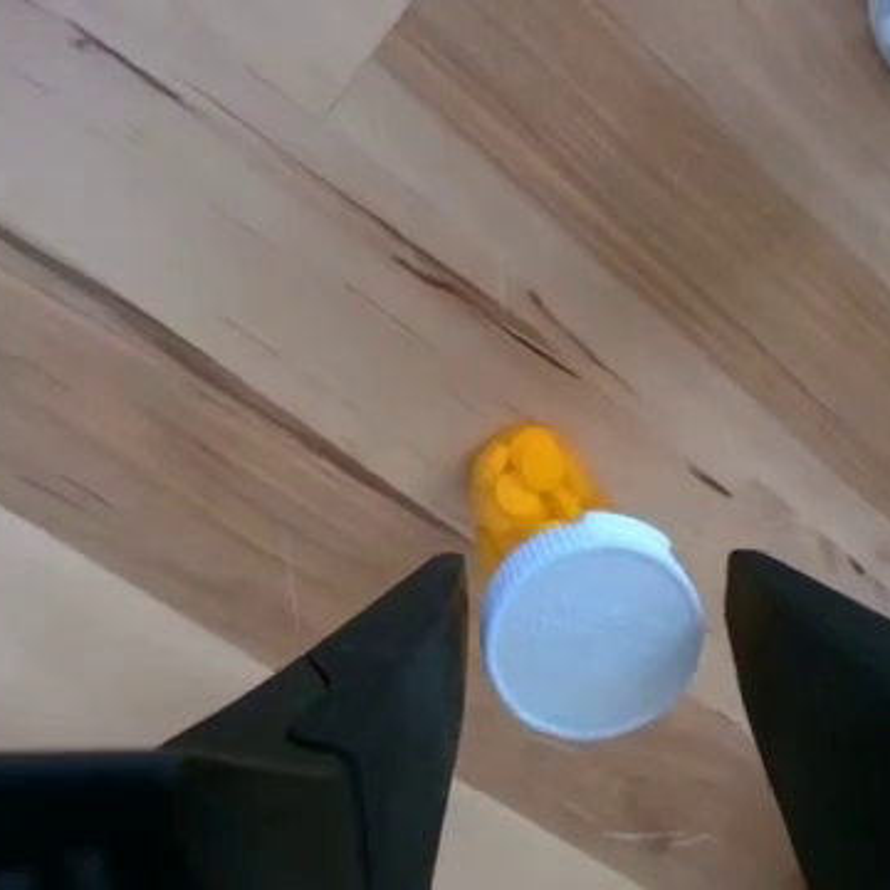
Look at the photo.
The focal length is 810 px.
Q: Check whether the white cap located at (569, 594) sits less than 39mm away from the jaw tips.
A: yes
